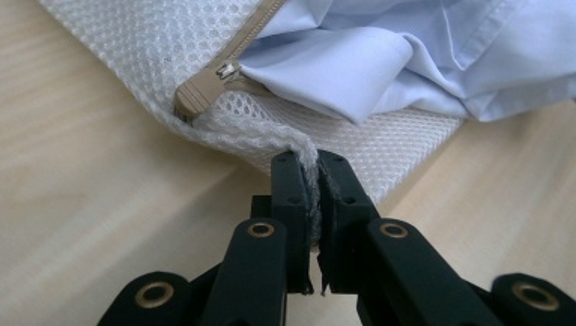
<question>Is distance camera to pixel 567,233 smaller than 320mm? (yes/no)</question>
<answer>yes</answer>
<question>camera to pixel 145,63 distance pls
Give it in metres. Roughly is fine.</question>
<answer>0.10m</answer>
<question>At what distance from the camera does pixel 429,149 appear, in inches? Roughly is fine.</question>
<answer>6in</answer>
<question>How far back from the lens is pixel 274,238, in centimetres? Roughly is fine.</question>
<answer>7cm</answer>
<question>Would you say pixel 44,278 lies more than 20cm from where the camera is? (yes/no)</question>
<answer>no</answer>
